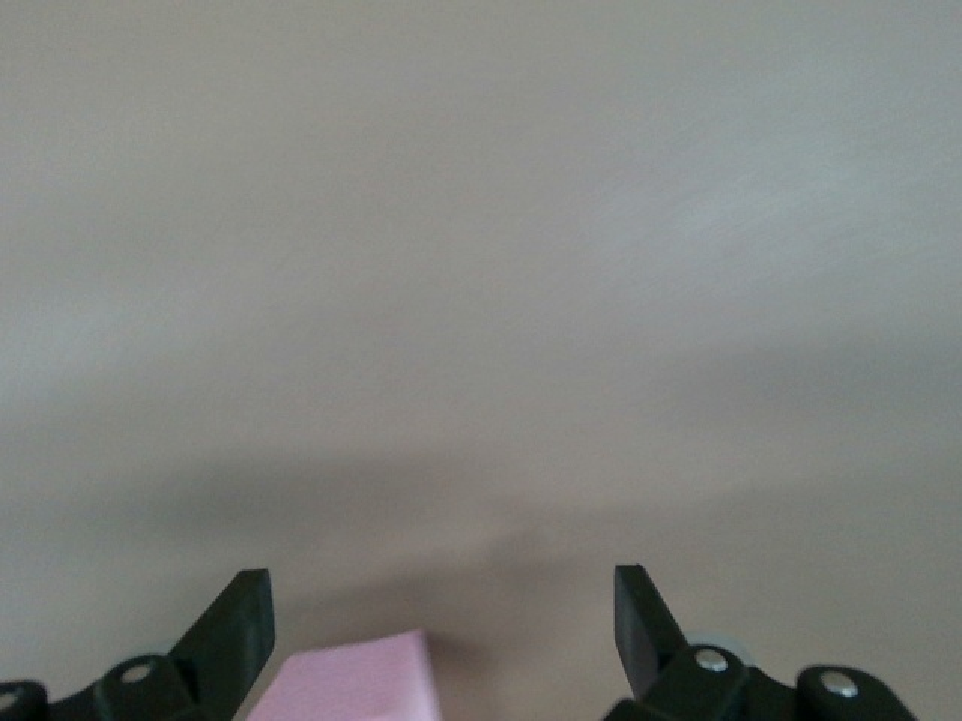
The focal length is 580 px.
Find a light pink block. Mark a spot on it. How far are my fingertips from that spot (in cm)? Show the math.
Where the fingertips would meet: at (446, 574), depth ~ 16.4 cm
Light pink block: at (376, 679), depth ~ 22.8 cm
Forward = object depth - fingertip depth = 22.8 - 16.4 = 6.4 cm
Right of the fingertips ~ -3.2 cm
Down from the fingertips ~ 6.5 cm
Distance = sqrt(forward**2 + right**2 + down**2) = sqrt(6.4**2 + (-3.2)**2 + 6.5**2) = 9.7 cm
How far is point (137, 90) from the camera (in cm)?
25.5
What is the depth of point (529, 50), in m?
0.25
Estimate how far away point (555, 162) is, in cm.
24.8
